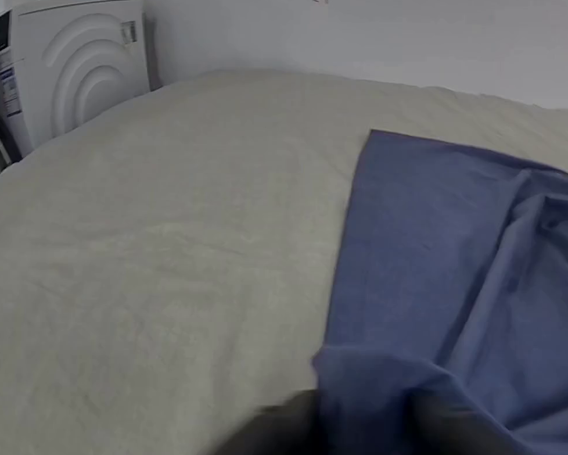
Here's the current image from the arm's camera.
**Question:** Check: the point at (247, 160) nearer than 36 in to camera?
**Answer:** Yes.

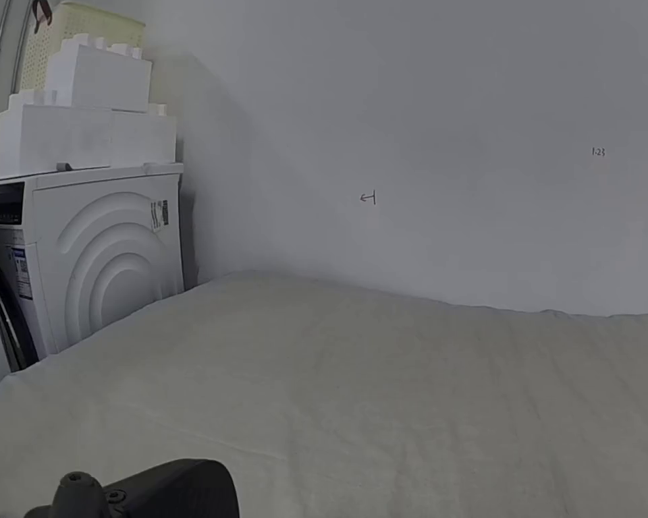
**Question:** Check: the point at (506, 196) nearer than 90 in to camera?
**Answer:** Yes.

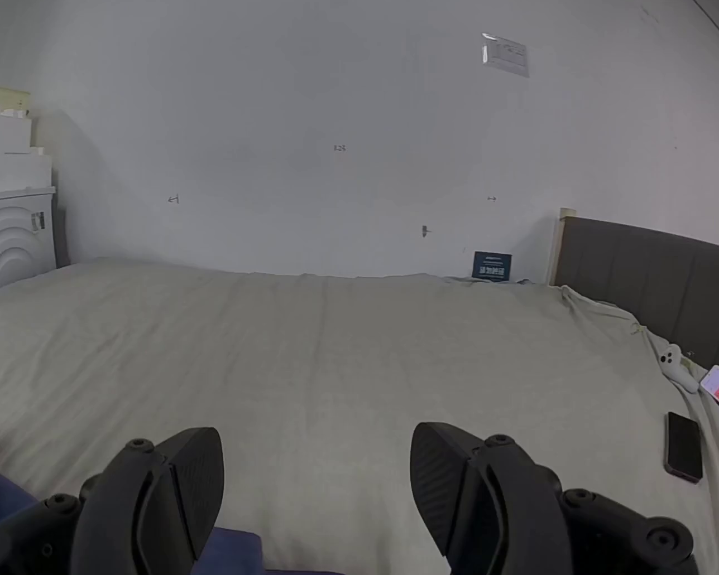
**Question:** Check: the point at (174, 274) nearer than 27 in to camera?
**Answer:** No.

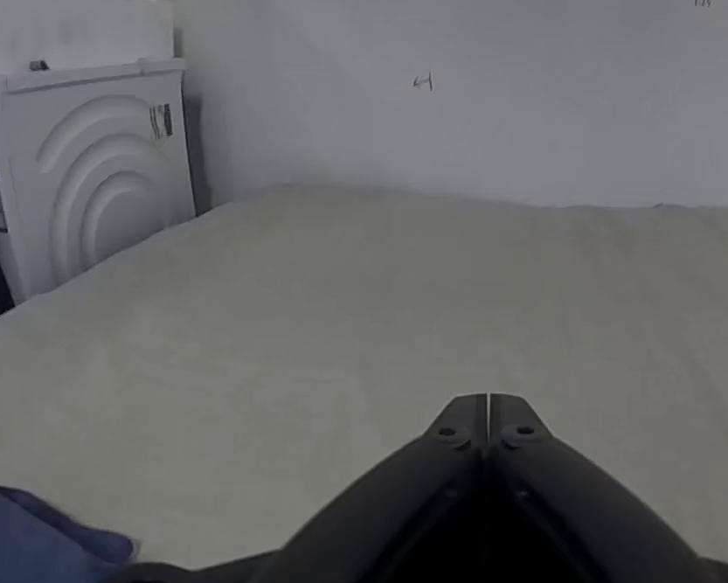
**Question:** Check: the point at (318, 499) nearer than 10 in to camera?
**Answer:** No.

